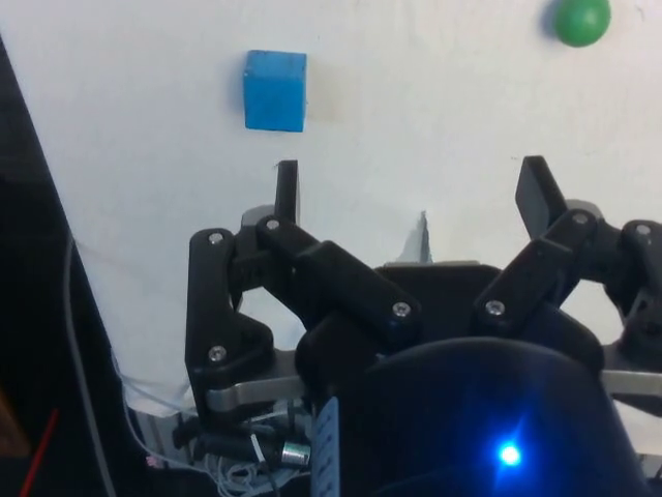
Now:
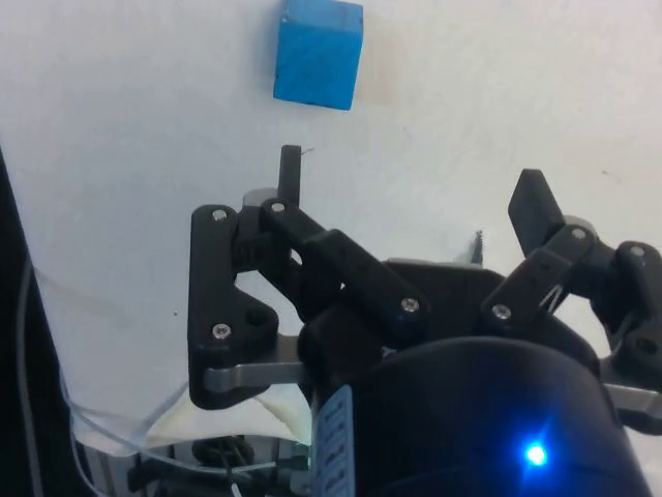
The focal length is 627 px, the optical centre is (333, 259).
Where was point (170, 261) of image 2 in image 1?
[188, 254]
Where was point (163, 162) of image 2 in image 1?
[175, 179]
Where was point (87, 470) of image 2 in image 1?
[139, 433]
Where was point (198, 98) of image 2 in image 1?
[195, 130]
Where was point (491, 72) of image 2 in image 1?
[410, 92]
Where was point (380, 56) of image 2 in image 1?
[325, 88]
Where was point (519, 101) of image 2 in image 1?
[435, 111]
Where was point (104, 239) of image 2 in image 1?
[137, 241]
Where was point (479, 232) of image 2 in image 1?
[423, 211]
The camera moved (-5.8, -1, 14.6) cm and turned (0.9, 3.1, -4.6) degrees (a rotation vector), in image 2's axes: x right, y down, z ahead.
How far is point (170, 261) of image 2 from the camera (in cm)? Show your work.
Same point in image 1: (188, 254)
Lens distortion: small
Without the rotation = (188, 254) rotated by (-0.9, -3.1, 4.6) degrees = (152, 251)
Disparity in x = 152 - 170 = -18 px
Pixels from centre = 152 - 333 = -181 px
Depth = (focal length * move right - pixels from centre * move ahead) / disparity = (627 * (-5.8) - (-181) * 14.6) / (-18) = (-3636.6 - (-2642.6)) / (-18) = -994 / (-18) = 55.2 cm
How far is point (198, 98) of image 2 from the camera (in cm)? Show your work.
Same point in image 1: (195, 130)
Lens distortion: small
Without the rotation = (195, 130) rotated by (-0.9, -3.1, 4.6) degrees = (170, 127)
Disparity in y = 127 - 98 = 29 px
Pixels from centre = 127 - 259 = -132 px
Depth = (focal length * move down - pixels from centre * move ahead) / disparity = (627 * (-1) - (-132) * 14.6) / 29 = (-627 - (-1927.2)) / 29 = 1300.2 / 29 = 44.8 cm
